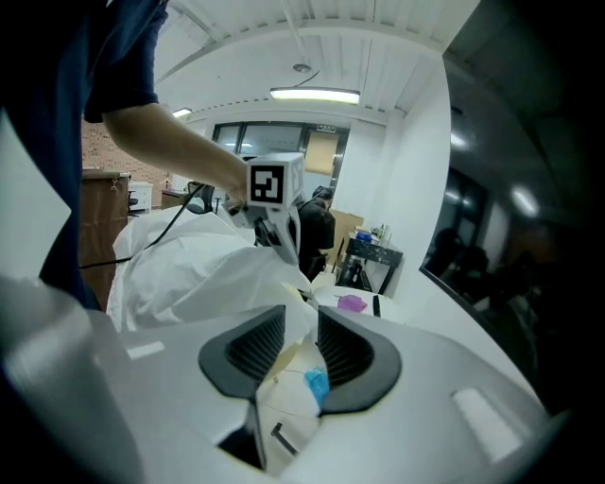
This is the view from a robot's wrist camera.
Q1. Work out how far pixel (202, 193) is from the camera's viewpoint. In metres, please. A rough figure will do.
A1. 2.28 metres

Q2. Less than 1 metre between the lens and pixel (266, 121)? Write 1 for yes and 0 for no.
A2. 0

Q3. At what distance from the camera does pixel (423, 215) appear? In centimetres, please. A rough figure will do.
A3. 92 centimetres

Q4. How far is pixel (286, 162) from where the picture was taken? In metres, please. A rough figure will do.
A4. 0.16 metres

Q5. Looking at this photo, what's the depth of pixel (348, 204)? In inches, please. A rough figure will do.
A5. 94 inches

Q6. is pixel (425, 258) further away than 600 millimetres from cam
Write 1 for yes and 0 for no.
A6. 0

